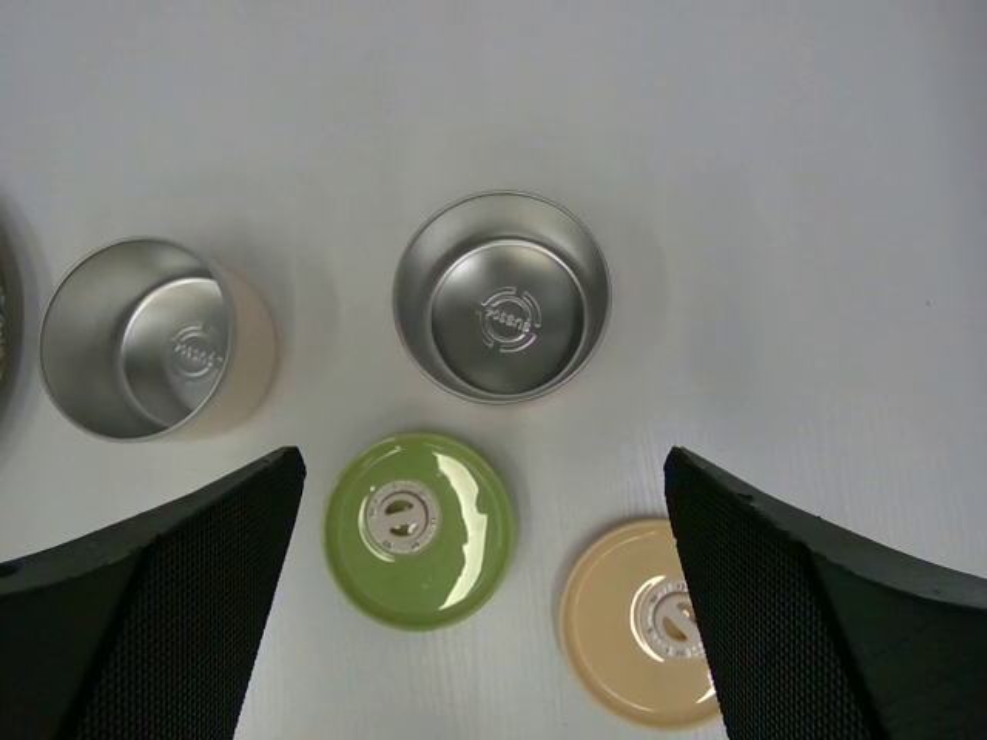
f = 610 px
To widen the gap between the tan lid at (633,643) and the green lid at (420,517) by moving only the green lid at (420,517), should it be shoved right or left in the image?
Left
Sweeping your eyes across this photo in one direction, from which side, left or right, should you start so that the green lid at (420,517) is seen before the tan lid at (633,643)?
Left
